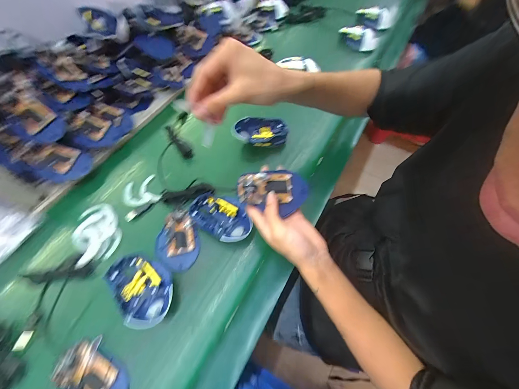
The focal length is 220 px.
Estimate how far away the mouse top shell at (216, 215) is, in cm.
40.0
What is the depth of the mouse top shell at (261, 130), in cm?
49.5
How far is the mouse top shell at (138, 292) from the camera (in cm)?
34.5
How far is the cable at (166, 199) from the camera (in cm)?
42.8
